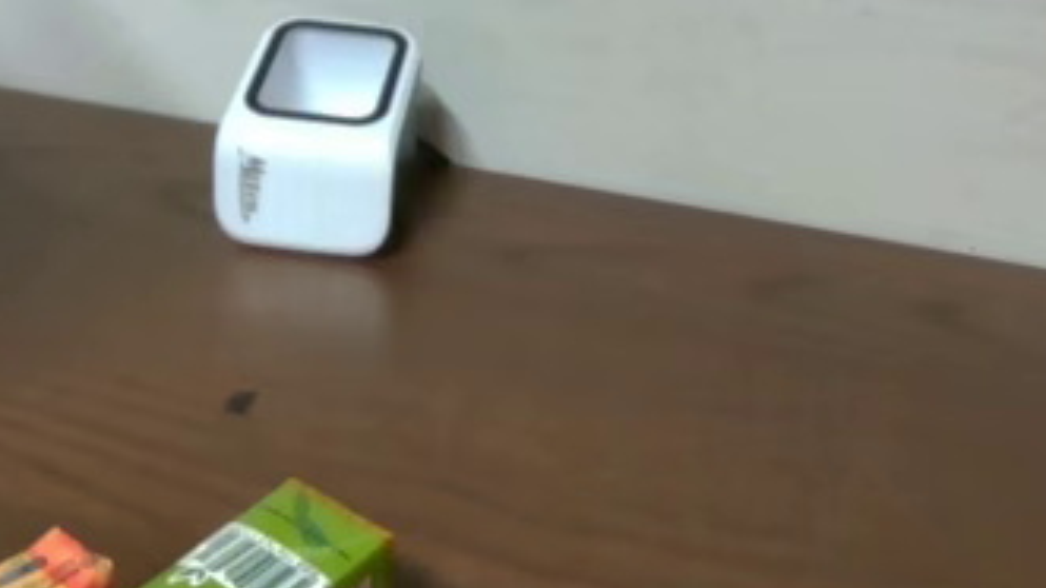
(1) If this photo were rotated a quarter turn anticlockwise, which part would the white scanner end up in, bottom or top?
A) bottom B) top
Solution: A) bottom
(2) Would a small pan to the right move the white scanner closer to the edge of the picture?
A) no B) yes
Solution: B) yes
